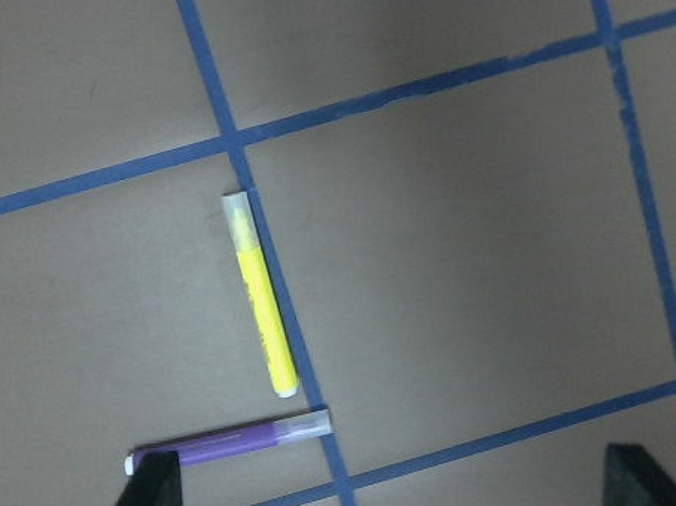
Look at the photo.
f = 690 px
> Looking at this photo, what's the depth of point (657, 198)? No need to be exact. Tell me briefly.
The photo places point (657, 198) at a depth of 425 mm.
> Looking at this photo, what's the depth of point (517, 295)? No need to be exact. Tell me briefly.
The photo places point (517, 295) at a depth of 430 mm.
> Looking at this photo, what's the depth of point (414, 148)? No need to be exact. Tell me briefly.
The photo places point (414, 148) at a depth of 403 mm.
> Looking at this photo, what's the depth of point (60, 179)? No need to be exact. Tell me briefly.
The photo places point (60, 179) at a depth of 389 mm.
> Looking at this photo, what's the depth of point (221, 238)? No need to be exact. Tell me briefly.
The photo places point (221, 238) at a depth of 405 mm.
